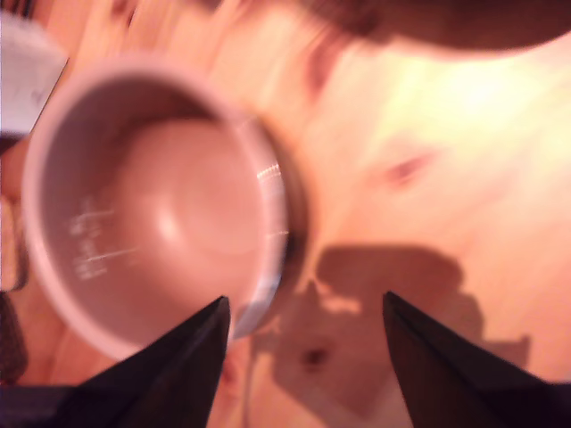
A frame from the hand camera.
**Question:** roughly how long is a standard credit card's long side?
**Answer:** About 8.5 cm

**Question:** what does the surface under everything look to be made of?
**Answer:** Knotty light wood

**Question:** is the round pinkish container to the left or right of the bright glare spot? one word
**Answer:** Left

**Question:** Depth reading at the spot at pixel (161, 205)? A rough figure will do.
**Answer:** about 0.33 meters

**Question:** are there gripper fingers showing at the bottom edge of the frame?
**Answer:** Yes, two dark fingers come up from the bottom edge.

